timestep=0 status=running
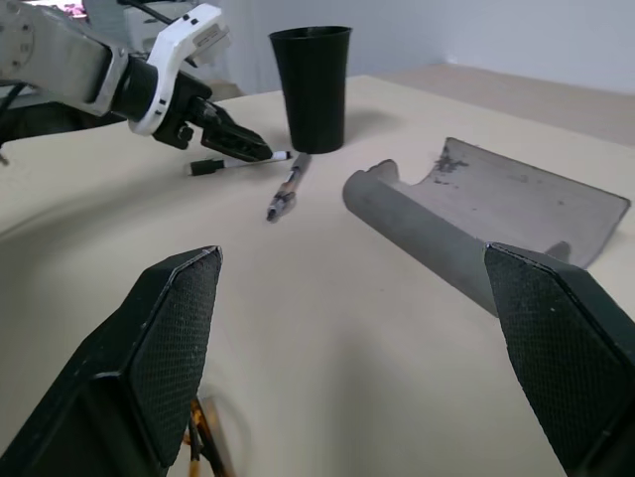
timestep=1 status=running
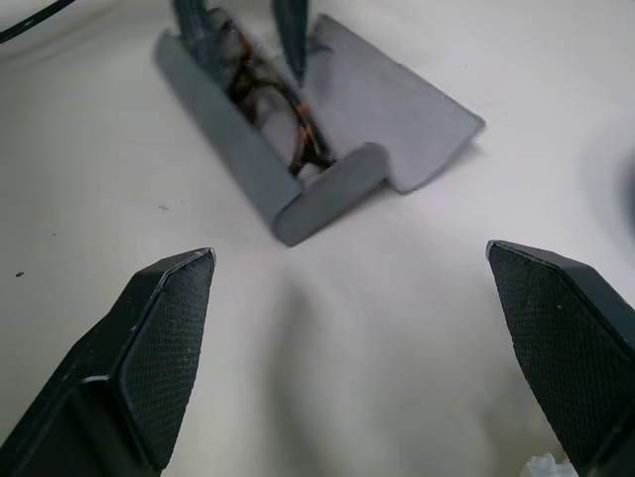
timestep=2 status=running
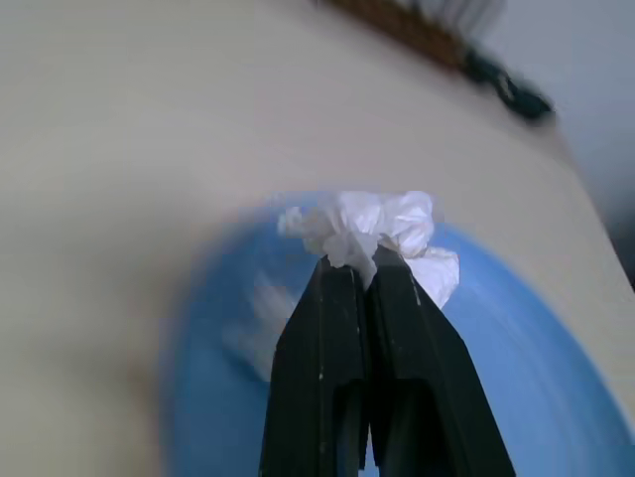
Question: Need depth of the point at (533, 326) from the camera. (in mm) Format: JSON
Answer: {"answer_mm": 220}

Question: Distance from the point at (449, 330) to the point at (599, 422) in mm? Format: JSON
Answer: {"answer_mm": 189}

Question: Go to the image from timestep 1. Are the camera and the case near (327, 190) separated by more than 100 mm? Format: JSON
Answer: {"answer": true}

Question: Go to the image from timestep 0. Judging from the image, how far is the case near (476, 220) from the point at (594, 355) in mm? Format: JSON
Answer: {"answer_mm": 238}

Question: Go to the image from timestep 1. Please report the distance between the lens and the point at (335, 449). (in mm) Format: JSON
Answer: {"answer_mm": 124}

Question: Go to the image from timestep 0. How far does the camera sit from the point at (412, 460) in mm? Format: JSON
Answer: {"answer_mm": 146}

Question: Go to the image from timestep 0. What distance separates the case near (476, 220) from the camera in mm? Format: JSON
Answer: {"answer_mm": 285}

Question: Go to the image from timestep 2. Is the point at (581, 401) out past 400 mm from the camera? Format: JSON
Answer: {"answer": false}

